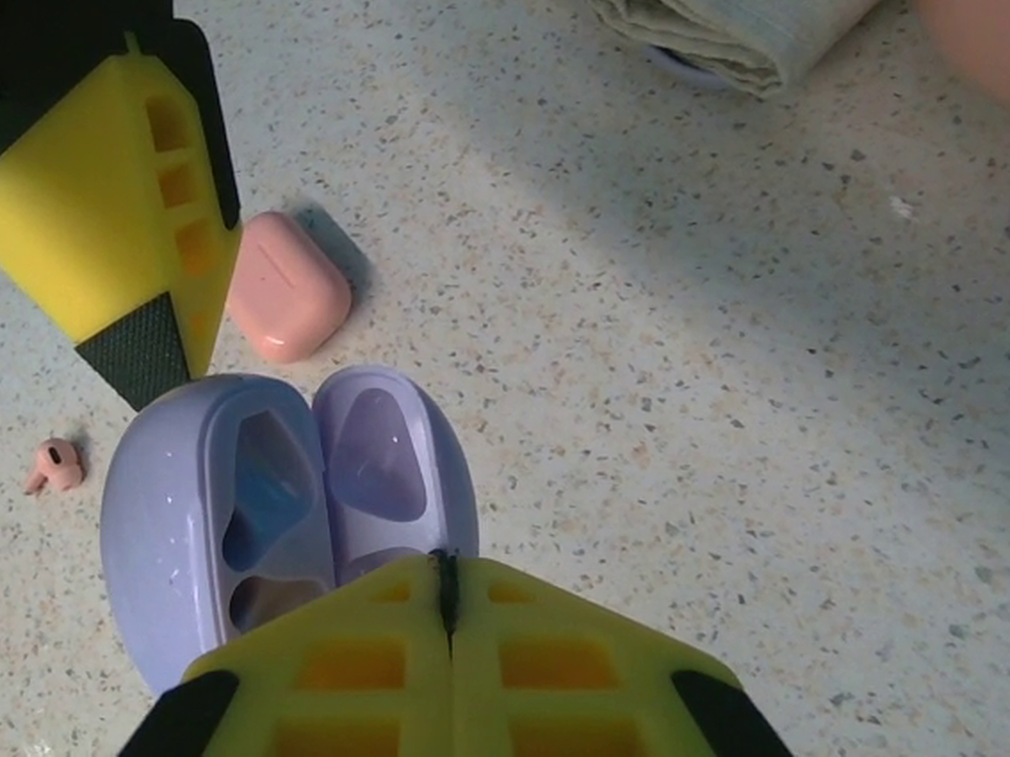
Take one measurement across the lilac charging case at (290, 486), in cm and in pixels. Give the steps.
Actual size ≈ 5.0 cm
Edges: (103, 569), (444, 420)
Size in the image = √((444 - 103)² + (569 - 420)²) = 372 px
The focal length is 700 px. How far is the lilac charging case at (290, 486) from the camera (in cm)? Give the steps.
Distance = focal length × actual size / size in the image = 700 × 5.0 / 372 = 9.4 cm
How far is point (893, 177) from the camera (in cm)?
22.0
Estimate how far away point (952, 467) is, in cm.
19.8
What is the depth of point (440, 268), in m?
0.266
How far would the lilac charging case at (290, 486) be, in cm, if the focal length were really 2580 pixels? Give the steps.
Distance = focal length × actual size / size in the image = 2580 × 5.0 / 372 = 34.7 cm
